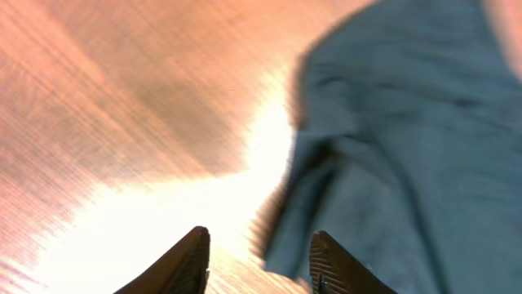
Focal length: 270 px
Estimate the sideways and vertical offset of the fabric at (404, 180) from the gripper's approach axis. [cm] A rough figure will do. right by 14 cm and down by 6 cm
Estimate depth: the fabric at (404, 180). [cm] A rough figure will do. approx. 25 cm
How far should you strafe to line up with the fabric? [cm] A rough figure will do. right by 14 cm
